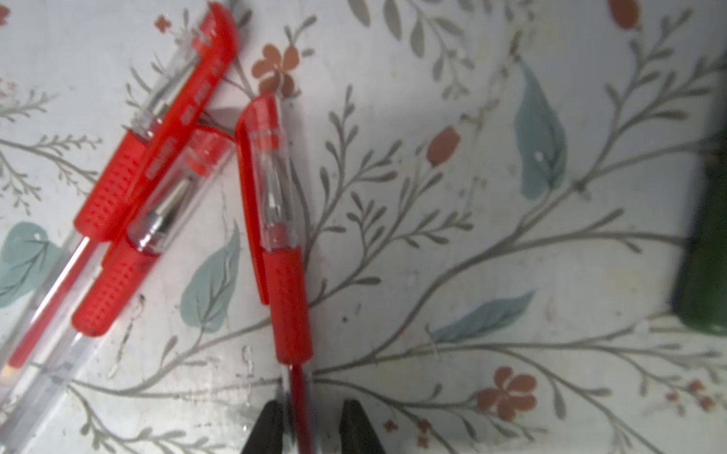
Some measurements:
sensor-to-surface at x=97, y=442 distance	9 cm
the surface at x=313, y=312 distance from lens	9 cm
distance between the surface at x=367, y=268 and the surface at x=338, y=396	4 cm
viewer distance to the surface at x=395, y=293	9 cm
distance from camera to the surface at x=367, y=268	9 cm
